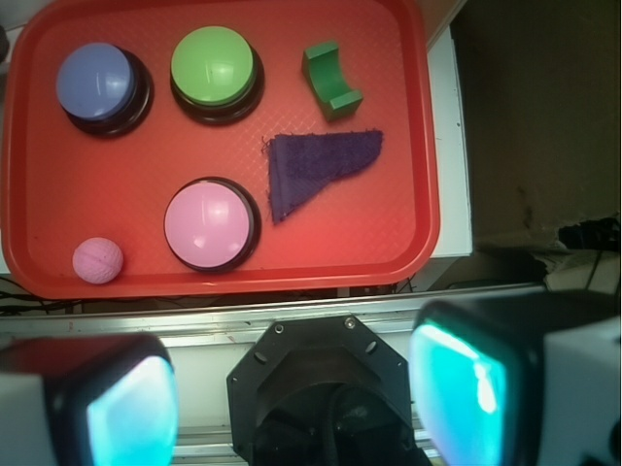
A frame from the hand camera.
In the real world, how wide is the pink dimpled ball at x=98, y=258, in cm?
3.9 cm.

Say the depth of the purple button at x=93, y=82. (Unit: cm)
26.4 cm.

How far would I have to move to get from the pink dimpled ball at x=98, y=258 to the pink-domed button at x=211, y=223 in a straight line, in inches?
4.0 in.

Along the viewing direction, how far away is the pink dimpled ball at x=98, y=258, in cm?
26.2 cm.

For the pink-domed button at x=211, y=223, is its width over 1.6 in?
Yep.

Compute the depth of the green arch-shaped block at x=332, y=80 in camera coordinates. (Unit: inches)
11.2 in.

